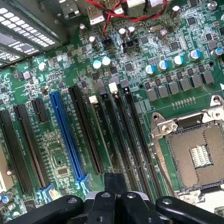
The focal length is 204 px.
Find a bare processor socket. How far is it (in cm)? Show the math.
Pixel: (198, 154)
Edges: (192, 127), (210, 186)
Size in pixels = √((210 - 192)² + (186 - 127)²) = 62 px
Actual size ≈ 5.8 cm
Depth = focal length · actual size / size in pixels = 204 · 5.8 / 62 = 19.1 cm
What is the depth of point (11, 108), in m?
0.22
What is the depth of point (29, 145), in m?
0.21
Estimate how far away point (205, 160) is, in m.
0.19
